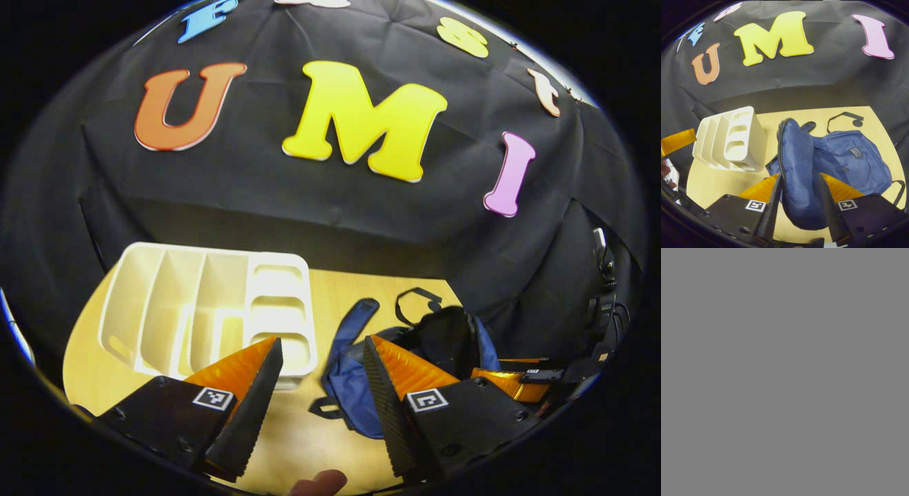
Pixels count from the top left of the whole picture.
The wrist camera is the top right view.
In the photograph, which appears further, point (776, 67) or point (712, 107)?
point (712, 107)

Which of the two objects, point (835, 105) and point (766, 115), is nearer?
point (835, 105)

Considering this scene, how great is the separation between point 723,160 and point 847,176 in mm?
500

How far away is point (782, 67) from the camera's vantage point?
47.2 centimetres

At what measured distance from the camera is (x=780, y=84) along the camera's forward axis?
0.533 m

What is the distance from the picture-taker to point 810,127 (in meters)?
0.517

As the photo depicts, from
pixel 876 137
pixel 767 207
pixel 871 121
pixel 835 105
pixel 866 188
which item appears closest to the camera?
pixel 767 207

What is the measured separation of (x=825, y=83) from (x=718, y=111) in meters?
0.737

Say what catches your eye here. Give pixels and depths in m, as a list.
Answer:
- blue schoolbag [851,158]: 0.331 m
- white bookshelf [730,141]: 0.376 m
- wooden table [716,182]: 0.429 m

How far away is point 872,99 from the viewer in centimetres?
49.9

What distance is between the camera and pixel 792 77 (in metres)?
0.495

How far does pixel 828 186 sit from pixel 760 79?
1.901 feet

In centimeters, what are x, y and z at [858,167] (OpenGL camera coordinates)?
(24.8, -16.0, -29.8)

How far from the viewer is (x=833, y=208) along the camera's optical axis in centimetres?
5.3

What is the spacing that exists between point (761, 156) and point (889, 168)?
54.2 cm

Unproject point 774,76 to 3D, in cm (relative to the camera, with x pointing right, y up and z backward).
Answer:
(-5.7, 26.5, -51.1)

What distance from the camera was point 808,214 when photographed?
8.5 cm

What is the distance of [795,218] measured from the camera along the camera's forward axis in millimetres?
84
